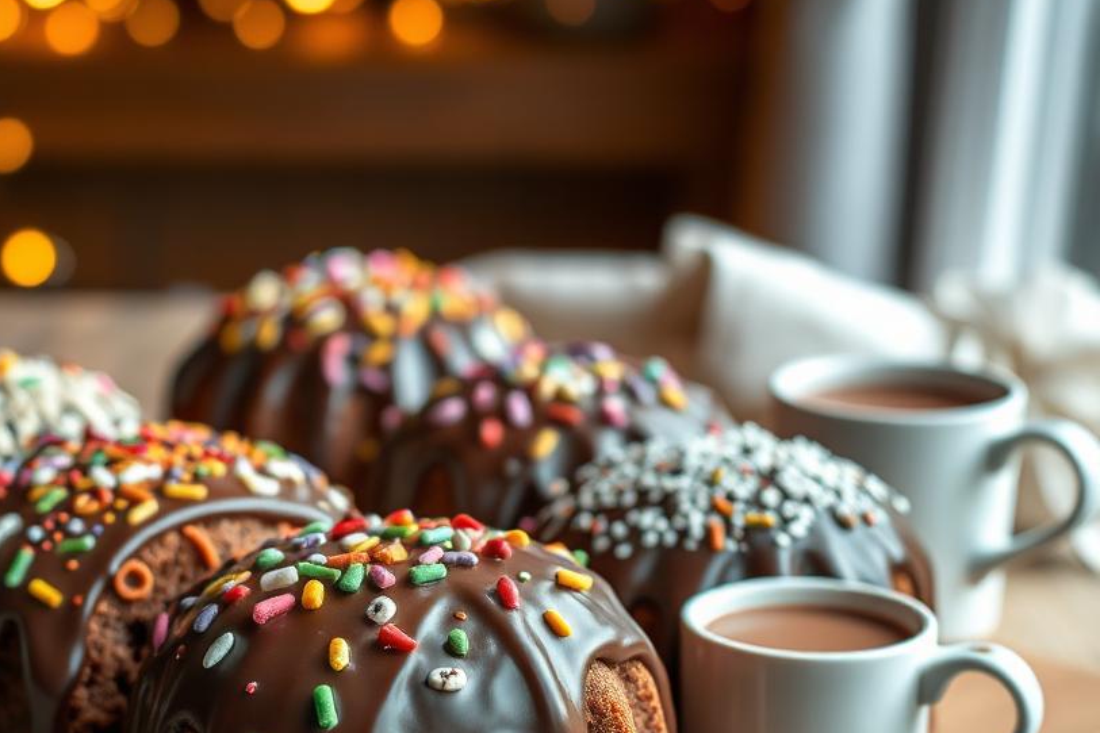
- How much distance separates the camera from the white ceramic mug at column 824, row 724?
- 87.9 centimetres
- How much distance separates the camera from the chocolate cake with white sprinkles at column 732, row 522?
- 93.6 centimetres
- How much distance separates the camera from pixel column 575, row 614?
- 83.5 centimetres
